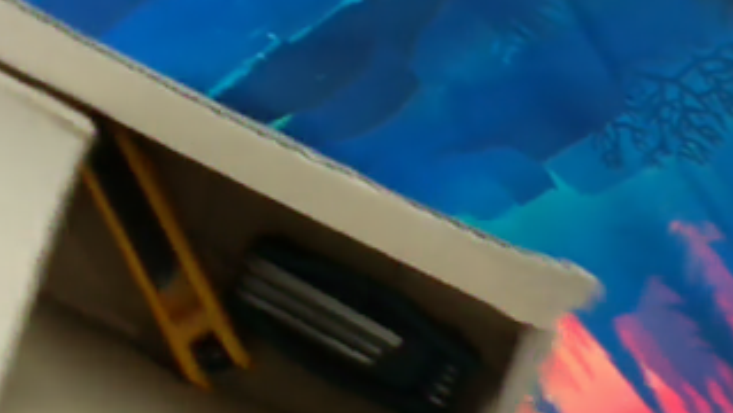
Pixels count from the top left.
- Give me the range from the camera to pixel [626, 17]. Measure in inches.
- 18.0 inches.
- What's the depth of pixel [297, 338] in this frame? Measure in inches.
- 18.3 inches.
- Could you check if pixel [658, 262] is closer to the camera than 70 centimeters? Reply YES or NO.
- YES.
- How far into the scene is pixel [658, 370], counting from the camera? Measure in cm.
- 45.9 centimeters.
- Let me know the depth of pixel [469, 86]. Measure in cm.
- 46.8 centimeters.
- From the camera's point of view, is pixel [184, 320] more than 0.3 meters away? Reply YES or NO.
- YES.
